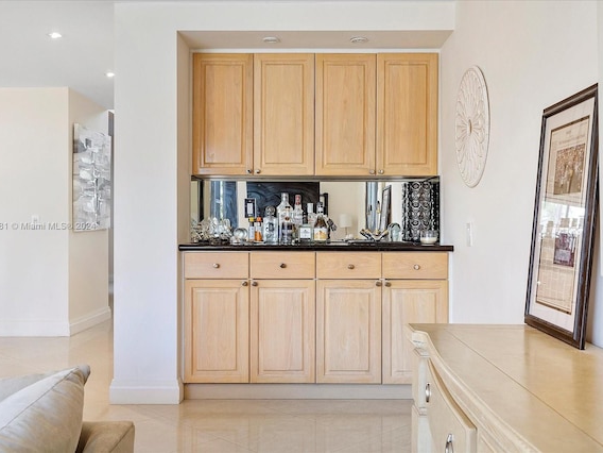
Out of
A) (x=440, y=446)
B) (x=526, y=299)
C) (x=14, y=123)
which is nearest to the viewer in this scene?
(x=440, y=446)

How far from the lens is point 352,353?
11.2 feet

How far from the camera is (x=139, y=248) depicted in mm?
3361

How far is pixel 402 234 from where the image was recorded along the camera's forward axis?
3899 mm

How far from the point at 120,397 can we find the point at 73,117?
323 cm

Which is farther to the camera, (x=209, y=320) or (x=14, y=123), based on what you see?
(x=14, y=123)

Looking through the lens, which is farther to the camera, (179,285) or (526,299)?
(179,285)

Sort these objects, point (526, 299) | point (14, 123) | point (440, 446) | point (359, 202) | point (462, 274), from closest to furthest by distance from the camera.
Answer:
point (440, 446)
point (526, 299)
point (462, 274)
point (359, 202)
point (14, 123)

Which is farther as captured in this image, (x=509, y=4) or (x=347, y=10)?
(x=347, y=10)

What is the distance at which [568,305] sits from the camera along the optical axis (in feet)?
5.22

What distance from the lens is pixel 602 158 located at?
146 cm

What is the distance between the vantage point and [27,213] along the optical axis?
5.38 meters

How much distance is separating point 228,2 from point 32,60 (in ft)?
6.83

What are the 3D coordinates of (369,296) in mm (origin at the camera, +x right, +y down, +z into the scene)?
(431, 438, 3416)

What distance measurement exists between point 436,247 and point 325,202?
940 mm

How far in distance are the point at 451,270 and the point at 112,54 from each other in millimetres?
3097

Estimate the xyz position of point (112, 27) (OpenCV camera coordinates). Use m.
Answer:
(-1.31, -1.37, 3.74)

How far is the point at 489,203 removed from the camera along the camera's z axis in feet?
8.57

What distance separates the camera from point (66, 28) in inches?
147

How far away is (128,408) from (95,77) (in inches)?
122

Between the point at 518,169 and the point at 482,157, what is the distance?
0.50 m

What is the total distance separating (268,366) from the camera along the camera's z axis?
3.42 meters

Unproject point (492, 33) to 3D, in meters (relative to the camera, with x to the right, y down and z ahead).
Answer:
(0.89, -0.90, 2.55)
